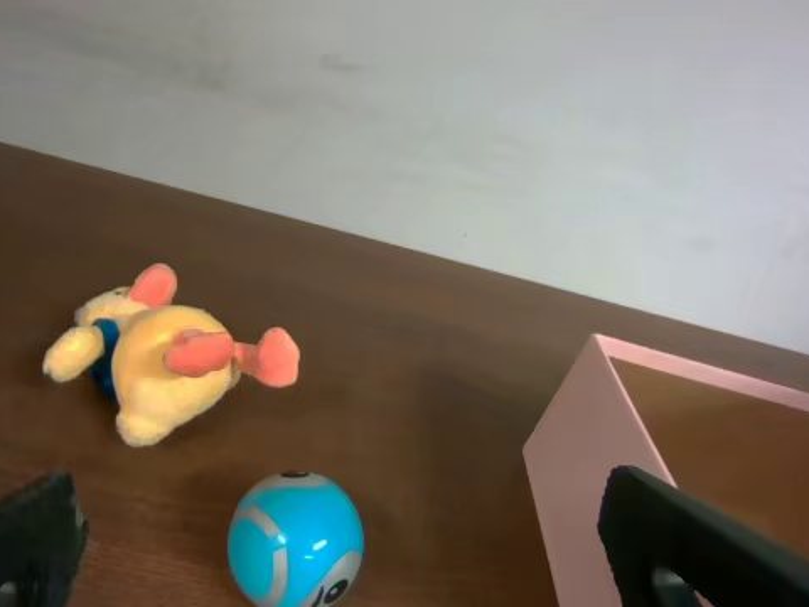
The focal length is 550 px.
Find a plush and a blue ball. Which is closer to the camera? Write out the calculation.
Plush: pixel (160, 353), depth: about 27.7 cm
Blue ball: pixel (295, 528), depth: about 21.6 cm
Comparison: 21.6 < 27.7
Closer: blue ball
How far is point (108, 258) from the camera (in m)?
0.445
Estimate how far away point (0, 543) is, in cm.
7.3
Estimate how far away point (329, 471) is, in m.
0.318
